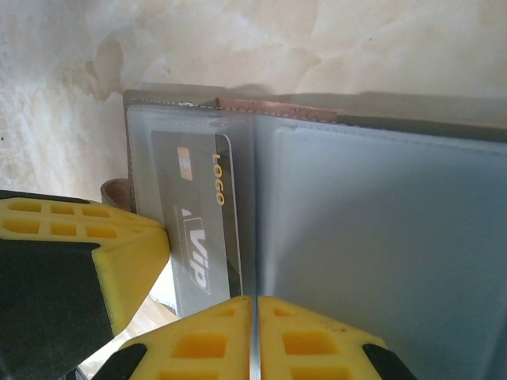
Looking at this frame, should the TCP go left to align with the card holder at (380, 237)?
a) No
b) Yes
a) No
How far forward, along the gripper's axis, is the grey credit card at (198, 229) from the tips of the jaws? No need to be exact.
3 cm.
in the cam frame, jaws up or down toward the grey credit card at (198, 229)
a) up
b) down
a) up
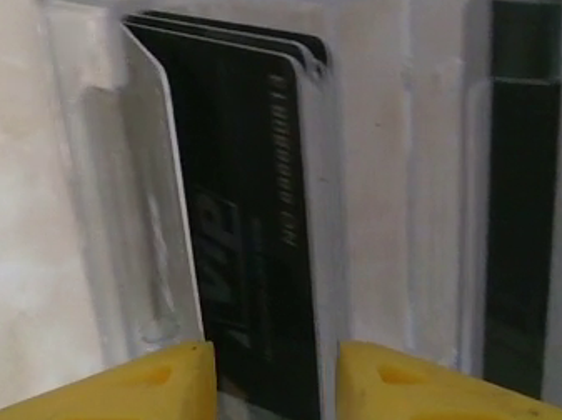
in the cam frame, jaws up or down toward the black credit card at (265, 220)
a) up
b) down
a) up
